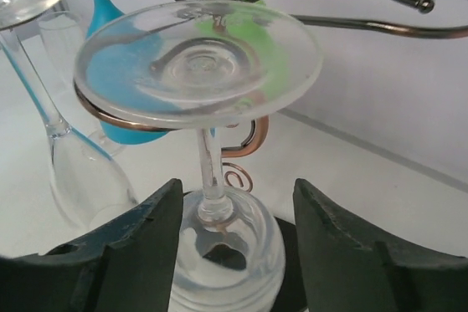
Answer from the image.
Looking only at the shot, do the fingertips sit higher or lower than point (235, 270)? Higher.
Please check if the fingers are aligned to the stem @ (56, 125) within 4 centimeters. No.
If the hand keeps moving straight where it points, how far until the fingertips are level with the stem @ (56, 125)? 5.0 centimeters.
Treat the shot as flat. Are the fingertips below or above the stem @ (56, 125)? Below.
